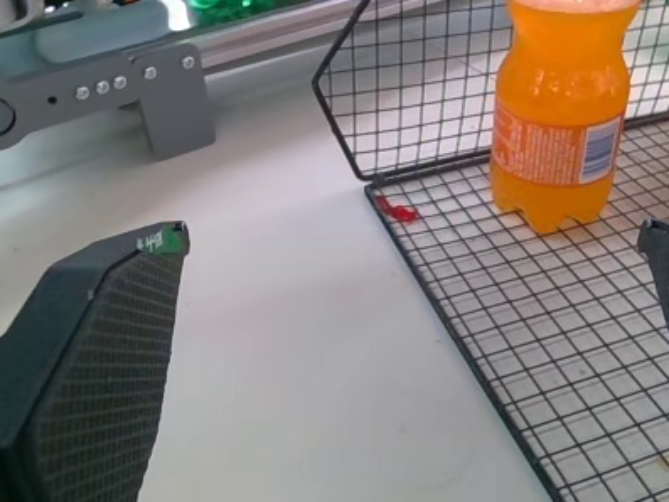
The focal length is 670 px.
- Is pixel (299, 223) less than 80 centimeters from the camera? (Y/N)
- Y
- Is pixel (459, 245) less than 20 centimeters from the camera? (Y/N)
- N
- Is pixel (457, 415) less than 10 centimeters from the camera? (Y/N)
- N
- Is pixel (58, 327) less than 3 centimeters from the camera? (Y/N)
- N
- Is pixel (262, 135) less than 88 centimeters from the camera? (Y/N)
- Y
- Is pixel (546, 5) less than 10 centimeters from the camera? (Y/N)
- N
